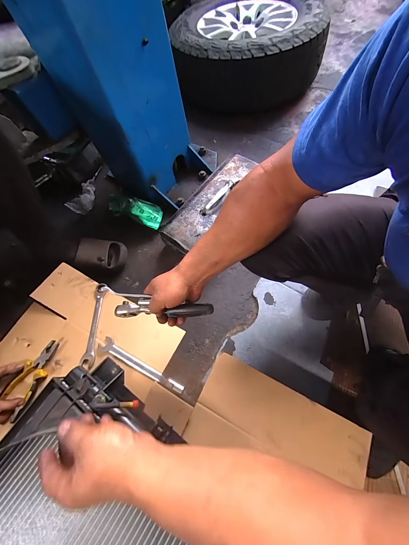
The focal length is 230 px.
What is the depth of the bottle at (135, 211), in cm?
80.5
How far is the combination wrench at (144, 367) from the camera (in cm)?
54.7
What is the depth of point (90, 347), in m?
0.60
